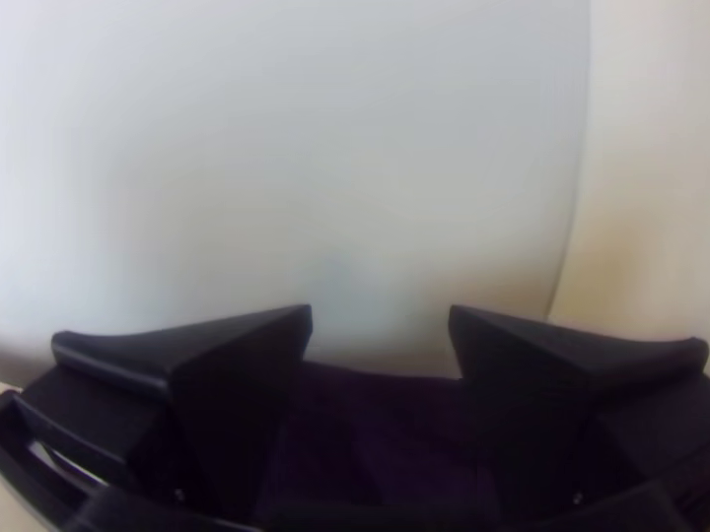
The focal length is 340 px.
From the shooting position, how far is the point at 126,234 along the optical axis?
38.6cm

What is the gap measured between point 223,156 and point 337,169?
14.1cm

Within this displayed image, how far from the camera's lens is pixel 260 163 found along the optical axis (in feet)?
1.24

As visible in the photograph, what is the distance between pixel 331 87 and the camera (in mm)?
348

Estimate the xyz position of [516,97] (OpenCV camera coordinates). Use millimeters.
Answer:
(223, -232, 390)

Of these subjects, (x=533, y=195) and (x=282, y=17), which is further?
(x=533, y=195)

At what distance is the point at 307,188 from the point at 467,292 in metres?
0.32

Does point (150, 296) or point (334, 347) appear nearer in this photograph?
point (150, 296)

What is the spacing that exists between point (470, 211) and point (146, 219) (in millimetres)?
453

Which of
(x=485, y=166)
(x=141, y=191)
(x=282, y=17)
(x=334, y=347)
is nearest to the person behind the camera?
(x=282, y=17)

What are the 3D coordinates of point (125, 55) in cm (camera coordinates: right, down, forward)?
(-28.5, -23.7, 27.7)

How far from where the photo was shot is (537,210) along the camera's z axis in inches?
19.49

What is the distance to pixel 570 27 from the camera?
33.9 cm

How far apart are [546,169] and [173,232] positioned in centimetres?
55.8

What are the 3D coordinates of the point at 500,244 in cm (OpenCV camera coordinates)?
(23.4, -3.1, 51.1)

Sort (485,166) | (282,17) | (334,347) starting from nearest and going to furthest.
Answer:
(282,17) → (485,166) → (334,347)

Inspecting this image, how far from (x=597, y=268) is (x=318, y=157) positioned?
0.52m

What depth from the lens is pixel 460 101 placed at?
38.2 cm

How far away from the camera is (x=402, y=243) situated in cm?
47.3

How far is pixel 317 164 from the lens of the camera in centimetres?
39.2

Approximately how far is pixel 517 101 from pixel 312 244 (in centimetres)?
35.0

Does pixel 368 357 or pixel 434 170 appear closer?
pixel 434 170

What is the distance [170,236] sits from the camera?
15.78 inches
